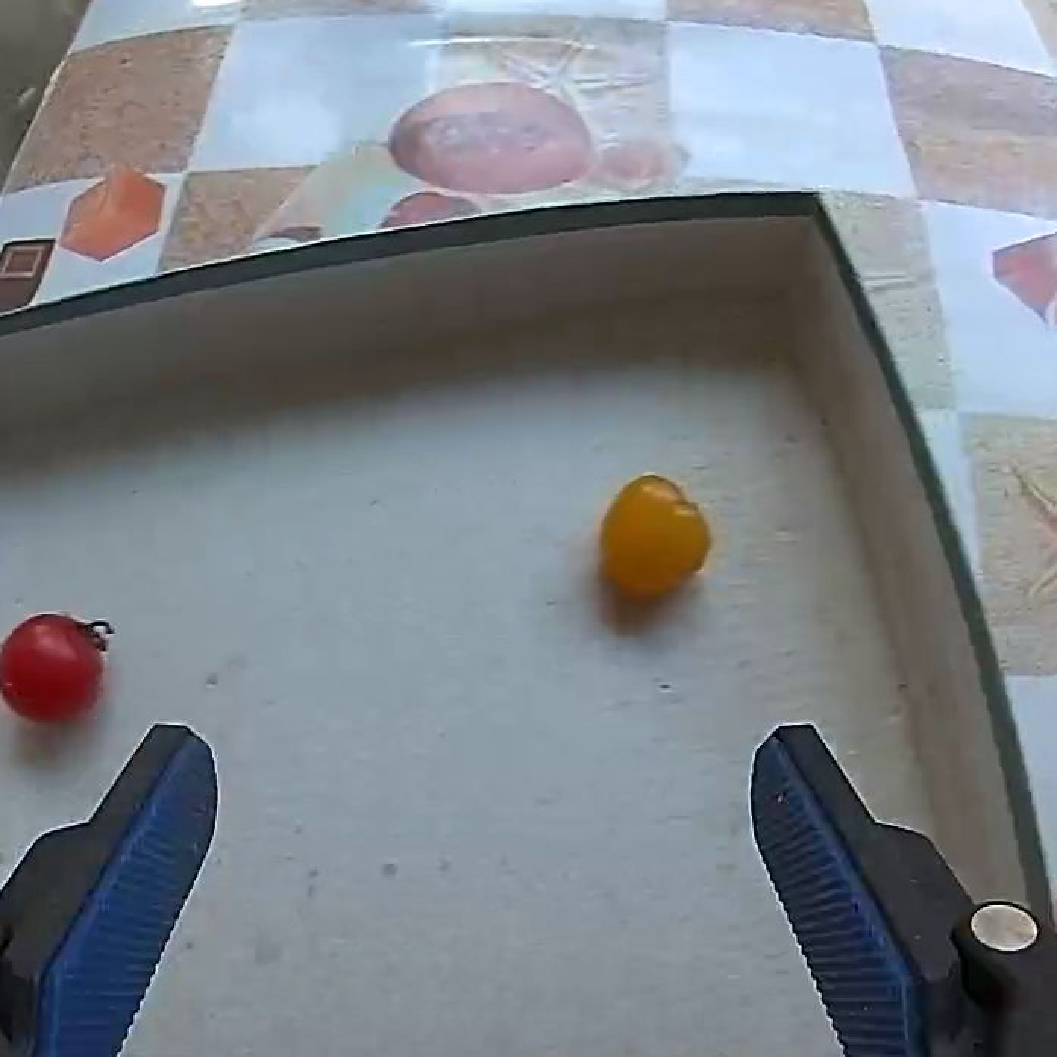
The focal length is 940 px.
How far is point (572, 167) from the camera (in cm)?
23.0
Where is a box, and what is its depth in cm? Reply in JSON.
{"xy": [907, 429], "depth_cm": 16.1}
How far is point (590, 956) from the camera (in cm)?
15.7
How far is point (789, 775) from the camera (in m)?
0.098
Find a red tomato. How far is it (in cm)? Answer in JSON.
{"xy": [50, 668], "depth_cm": 16.8}
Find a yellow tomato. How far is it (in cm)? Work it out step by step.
Position in the image: (652, 536)
Endpoints: (606, 576), (690, 502)
Span in pixels = sqrt((690 - 606)**2 + (576 - 502)**2) = 112 px
Physical span ~ 2.1 cm
Distance from the camera = focal length * physical span / span in pixels = 940 * 2.1 / 112 = 17.6 cm
